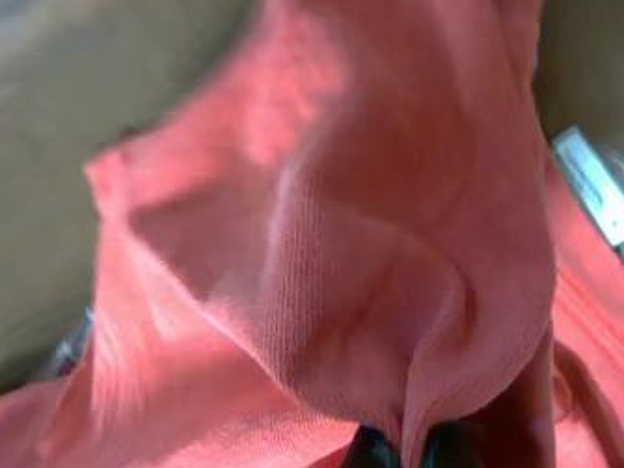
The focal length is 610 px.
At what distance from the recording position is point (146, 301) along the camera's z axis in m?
0.24

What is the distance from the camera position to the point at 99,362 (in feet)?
0.84

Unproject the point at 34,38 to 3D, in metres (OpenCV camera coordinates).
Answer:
(-0.100, -0.072, 0.239)

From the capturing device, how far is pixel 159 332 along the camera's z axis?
0.783 ft

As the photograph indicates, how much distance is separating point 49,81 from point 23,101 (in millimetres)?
17

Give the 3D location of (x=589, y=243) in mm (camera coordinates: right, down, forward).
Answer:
(79, 3, 162)

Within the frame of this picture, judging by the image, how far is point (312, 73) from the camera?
0.18 metres

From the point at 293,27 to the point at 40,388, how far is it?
206 millimetres

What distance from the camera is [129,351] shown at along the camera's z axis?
0.25 metres

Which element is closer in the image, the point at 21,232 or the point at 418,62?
the point at 418,62

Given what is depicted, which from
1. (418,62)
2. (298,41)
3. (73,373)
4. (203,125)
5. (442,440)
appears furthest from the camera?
(73,373)

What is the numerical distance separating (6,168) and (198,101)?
4.12 inches

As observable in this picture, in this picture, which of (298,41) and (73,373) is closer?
(298,41)

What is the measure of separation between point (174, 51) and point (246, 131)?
3.8 cm

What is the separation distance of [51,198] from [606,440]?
22.4cm

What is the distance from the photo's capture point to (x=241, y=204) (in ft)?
0.69

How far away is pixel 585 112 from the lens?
0.16 metres

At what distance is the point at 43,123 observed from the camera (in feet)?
0.82

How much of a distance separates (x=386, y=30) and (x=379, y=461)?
0.395 feet

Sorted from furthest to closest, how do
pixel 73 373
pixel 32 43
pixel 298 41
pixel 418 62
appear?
pixel 73 373 > pixel 32 43 > pixel 298 41 > pixel 418 62

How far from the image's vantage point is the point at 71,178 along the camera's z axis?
251mm

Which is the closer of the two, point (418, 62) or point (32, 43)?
point (418, 62)

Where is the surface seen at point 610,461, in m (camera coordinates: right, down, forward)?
(0.090, 0.069, 0.171)
